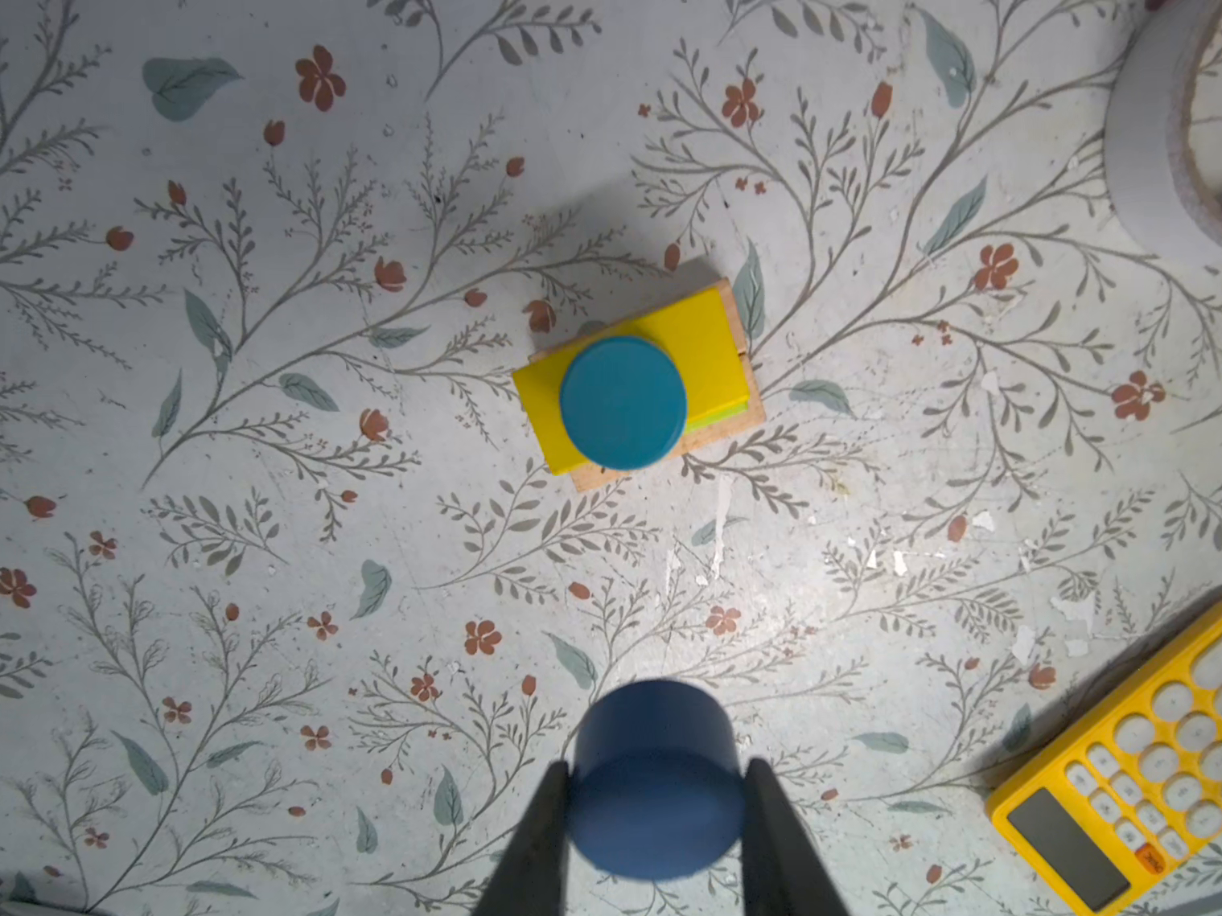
Pushing a blind up over this picture from the bottom, which disappears first: the wood block tower or the dark blue cylinder seen at (x=656, y=803)?
A: the dark blue cylinder
B: the wood block tower
A
If the two were slid sideways, each keeping its distance from the camera, until they overlapped in the picture, which of the dark blue cylinder seen at (x=656, y=803) or the yellow block seen at (x=705, y=338) would be partly hidden?
A: the yellow block
B: the dark blue cylinder
A
With one ping from a sonar on the camera, would it pick up the echo off the dark blue cylinder seen at (x=656, y=803) after the one off the yellow block seen at (x=705, y=338)?
A: no
B: yes
A
